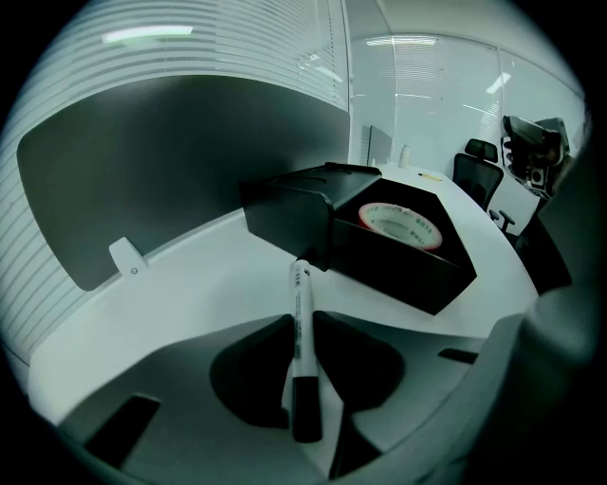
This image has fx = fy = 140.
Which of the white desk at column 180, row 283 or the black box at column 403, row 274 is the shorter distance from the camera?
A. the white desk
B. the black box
B
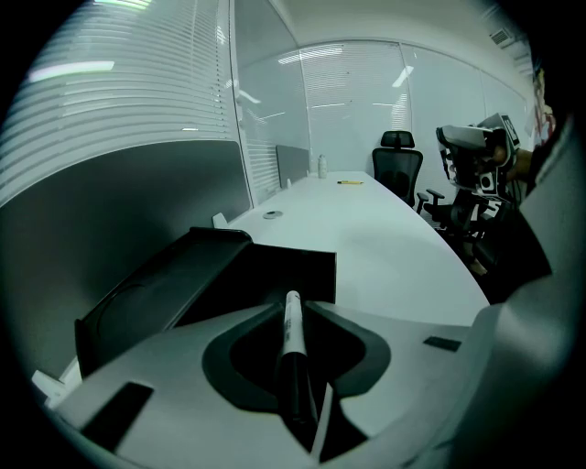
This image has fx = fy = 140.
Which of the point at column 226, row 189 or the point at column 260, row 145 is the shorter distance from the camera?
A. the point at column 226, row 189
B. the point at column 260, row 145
A
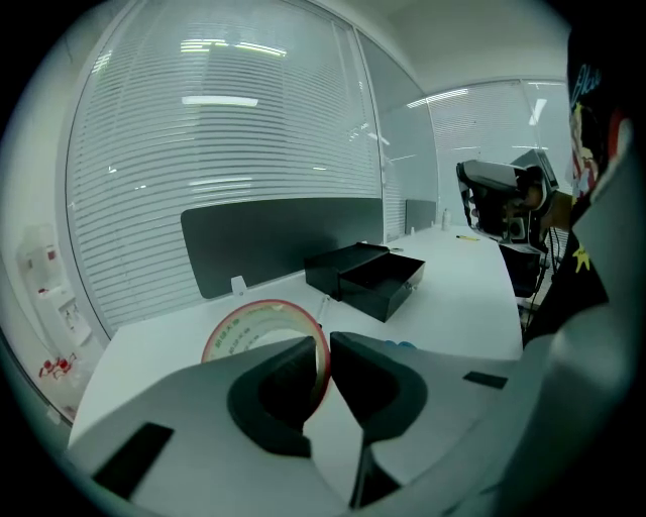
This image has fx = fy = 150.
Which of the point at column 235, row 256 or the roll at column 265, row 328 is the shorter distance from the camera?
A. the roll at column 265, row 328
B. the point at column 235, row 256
A
